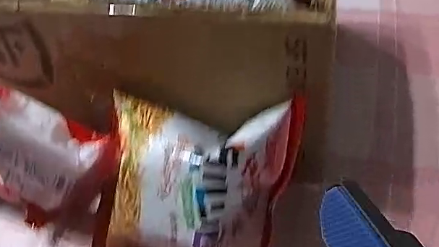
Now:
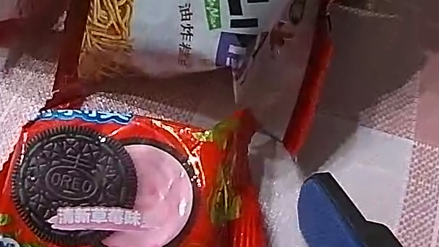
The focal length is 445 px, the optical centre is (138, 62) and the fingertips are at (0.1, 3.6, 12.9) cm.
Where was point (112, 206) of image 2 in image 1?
out of view
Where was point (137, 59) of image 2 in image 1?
[144, 243]
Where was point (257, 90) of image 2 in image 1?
out of view
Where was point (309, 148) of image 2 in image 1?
out of view
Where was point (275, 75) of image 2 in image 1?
out of view
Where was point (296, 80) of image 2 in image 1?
out of view
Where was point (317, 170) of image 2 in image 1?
out of view
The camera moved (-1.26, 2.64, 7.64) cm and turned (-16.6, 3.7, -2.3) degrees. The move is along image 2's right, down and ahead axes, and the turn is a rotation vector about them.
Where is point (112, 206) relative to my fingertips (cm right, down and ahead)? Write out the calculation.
In image 1: out of view, so can't triangulate
Depth by eye ≈ 11.4 cm
Right of the camera = (x - centre x) * depth / focal length = (112 - 138) * 11.4 / 445 = -0.7 cm
Down from the camera = (y - centre y) * depth / focal length = (206 - 62) * 11.4 / 445 = 3.7 cm
Offset = (right, down, depth) - fingertips = (-0.7, 3.7, 11.4) - (0.1, 3.6, 12.9) = (-0.8, 0.1, -1.5) cm
Between the fingers? yes
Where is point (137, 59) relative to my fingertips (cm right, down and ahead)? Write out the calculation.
In image 1: (144, 243)
Lens distortion: too large to triangulate
Depth by eye ≈ 14.6 cm
Right of the camera = (x - centre x) * depth / focal length = (137 - 138) * 14.6 / 445 = 0.0 cm
Down from the camera = (y - centre y) * depth / focal length = (59 - 62) * 14.6 / 445 = -0.1 cm
Offset = (right, down, depth) - fingertips = (0.0, -0.1, 14.6) - (0.1, 3.6, 12.9) = (-0.1, -3.7, 1.7) cm
Between the fingers? no
